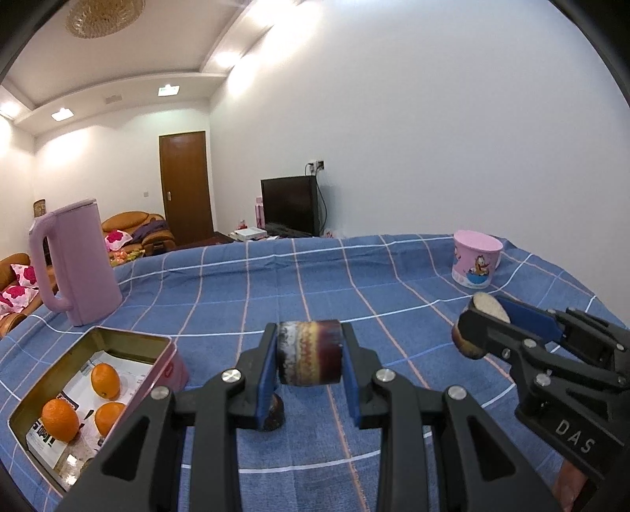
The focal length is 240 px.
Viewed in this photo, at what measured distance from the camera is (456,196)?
947 mm

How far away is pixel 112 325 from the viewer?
0.291 meters

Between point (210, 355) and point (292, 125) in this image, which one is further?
point (292, 125)

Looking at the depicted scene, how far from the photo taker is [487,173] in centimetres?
77.6

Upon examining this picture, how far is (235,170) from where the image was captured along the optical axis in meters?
3.010

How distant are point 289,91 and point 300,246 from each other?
1.960 metres

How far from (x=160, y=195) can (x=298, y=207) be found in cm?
310.3

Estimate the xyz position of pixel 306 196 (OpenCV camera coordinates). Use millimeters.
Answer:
(-12, -525, 1677)

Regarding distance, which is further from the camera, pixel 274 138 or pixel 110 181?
pixel 110 181

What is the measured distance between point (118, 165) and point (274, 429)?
4.522 metres

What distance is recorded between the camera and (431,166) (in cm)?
100.5

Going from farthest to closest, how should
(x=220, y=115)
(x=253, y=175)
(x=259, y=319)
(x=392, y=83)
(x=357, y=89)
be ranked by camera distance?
1. (x=220, y=115)
2. (x=253, y=175)
3. (x=357, y=89)
4. (x=392, y=83)
5. (x=259, y=319)

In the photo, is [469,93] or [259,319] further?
[469,93]

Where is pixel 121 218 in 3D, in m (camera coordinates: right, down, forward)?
(-2.910, -0.792, 2.850)

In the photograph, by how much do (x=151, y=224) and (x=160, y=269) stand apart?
323.5cm

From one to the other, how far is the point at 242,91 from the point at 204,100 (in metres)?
1.801

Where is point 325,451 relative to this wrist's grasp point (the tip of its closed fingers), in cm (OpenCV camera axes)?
(1.3, 10.0, 1.1)

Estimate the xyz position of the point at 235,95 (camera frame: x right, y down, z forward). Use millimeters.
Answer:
(-991, -2360, 2535)

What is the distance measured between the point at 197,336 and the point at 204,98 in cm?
482.2

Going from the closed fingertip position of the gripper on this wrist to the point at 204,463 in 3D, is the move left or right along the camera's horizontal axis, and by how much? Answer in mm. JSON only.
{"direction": "left", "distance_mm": 25}

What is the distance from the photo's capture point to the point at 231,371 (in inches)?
3.13

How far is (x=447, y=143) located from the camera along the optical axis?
2.921ft

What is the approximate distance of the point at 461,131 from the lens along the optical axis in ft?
2.644

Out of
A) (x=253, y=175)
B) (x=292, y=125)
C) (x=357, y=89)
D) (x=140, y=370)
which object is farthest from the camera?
(x=253, y=175)

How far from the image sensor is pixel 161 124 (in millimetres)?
3078

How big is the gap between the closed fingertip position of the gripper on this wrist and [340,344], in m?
0.030

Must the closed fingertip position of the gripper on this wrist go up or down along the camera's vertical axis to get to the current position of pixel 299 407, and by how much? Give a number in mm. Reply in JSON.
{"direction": "down", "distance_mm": 85}
